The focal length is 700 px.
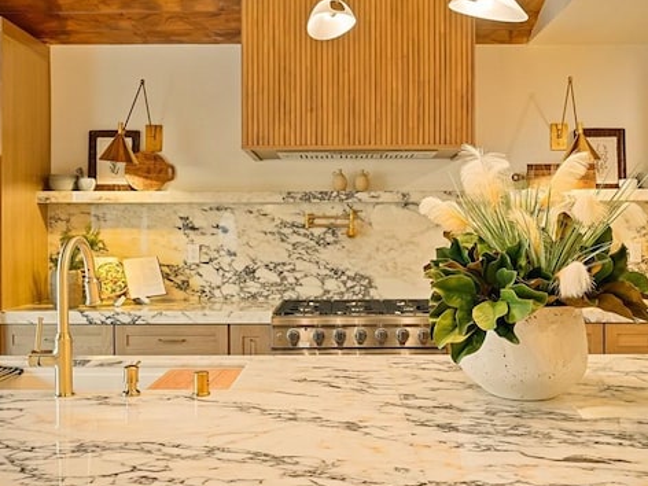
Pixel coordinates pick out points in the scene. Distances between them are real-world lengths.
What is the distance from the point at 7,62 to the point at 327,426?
3035mm

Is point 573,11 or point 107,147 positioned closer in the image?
point 573,11

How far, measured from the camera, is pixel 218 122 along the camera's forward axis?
4.10m

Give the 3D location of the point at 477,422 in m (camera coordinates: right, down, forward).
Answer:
(0.30, 0.35, 1.37)

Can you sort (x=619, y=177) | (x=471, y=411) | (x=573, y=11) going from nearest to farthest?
1. (x=471, y=411)
2. (x=573, y=11)
3. (x=619, y=177)

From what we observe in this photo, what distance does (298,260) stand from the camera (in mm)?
4068

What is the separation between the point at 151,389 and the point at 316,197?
2229mm

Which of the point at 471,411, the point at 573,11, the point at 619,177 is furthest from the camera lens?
the point at 619,177

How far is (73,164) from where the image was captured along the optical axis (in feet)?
13.5

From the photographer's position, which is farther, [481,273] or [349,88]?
[349,88]

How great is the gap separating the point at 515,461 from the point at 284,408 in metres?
0.54

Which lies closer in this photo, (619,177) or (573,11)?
(573,11)

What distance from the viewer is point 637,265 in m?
3.96

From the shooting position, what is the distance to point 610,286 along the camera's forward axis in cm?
146

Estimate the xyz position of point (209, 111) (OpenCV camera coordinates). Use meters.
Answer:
(-0.67, -0.77, 4.10)

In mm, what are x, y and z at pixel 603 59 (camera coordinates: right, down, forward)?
(1621, -1063, 3955)

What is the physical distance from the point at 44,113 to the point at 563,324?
3455 millimetres

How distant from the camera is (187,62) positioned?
410cm

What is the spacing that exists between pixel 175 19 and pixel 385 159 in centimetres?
141

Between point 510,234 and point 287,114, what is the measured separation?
2221 millimetres

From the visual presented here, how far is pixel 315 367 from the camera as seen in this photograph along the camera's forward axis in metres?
1.96

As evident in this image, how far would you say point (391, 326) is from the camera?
336 centimetres

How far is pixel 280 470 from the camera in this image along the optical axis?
3.67ft
